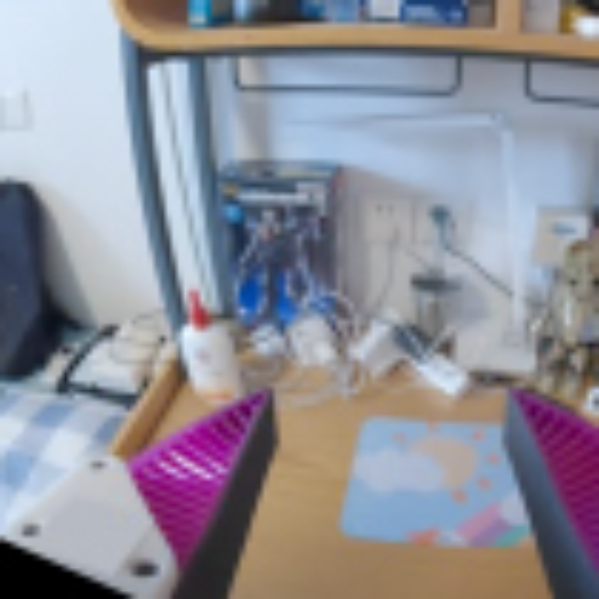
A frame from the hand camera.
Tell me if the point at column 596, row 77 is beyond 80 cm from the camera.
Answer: no
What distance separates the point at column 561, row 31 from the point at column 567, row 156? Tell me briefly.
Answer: Just about 31.2 cm.
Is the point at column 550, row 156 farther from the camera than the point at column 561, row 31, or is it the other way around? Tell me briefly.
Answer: That would be the point at column 550, row 156.
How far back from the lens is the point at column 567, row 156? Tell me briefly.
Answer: 66.6 cm from the camera.
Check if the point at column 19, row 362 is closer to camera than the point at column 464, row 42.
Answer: no
